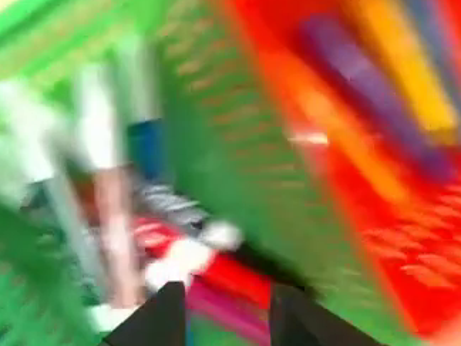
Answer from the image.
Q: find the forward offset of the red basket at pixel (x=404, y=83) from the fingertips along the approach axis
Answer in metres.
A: 0.080 metres
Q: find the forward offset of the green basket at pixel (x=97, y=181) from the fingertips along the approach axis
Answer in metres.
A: 0.046 metres
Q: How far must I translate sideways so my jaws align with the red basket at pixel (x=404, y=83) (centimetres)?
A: 6.7 centimetres to the right
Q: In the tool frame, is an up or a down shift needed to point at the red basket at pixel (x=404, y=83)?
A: up
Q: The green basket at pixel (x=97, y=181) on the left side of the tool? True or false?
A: true
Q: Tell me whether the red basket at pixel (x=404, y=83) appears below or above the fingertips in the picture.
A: above
